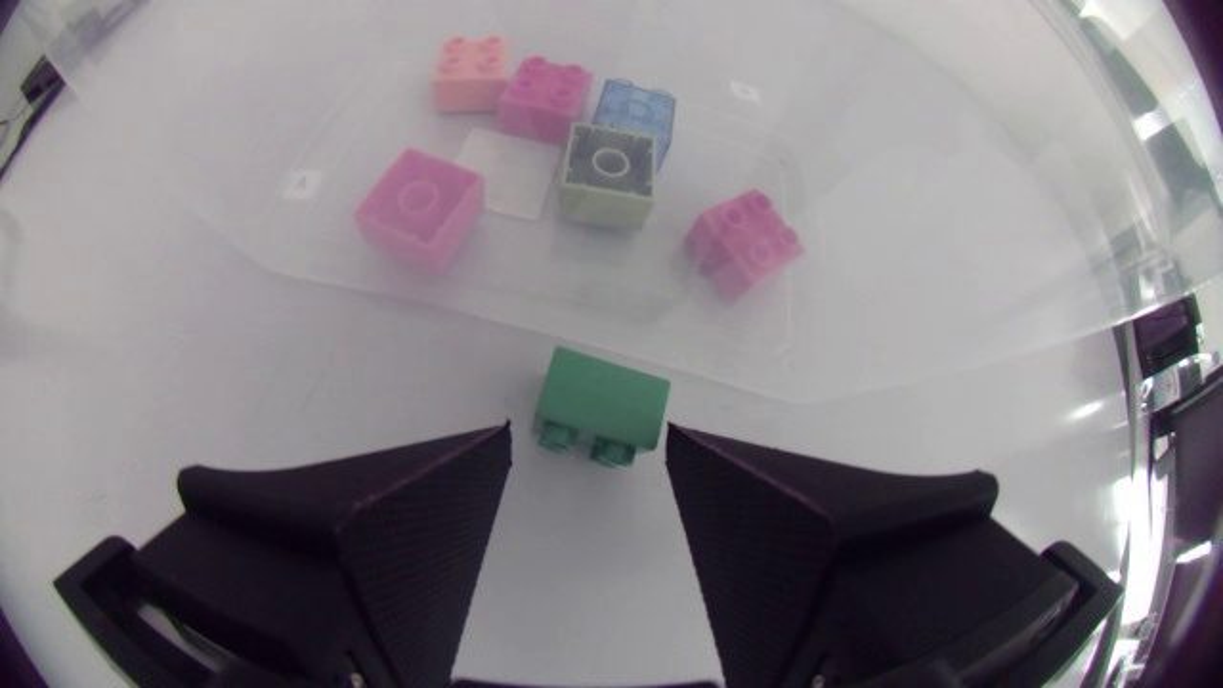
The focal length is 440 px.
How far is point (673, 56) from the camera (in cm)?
21.5
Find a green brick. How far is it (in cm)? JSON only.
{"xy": [600, 404], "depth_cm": 10.6}
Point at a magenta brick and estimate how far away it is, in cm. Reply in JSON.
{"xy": [767, 247], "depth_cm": 15.8}
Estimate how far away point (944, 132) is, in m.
0.275
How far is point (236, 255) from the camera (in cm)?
13.1
